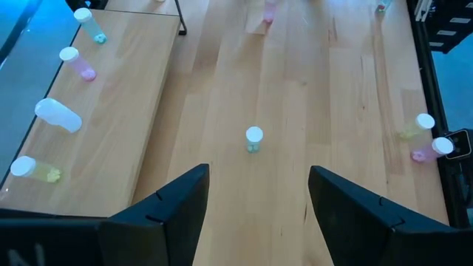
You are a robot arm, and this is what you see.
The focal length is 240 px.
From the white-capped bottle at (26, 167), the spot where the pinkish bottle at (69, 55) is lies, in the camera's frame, 0.008 meters right, 0.170 meters up and 0.069 meters forward.
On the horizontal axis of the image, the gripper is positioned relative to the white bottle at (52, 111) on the right.
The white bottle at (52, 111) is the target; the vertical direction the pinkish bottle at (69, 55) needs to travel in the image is down.
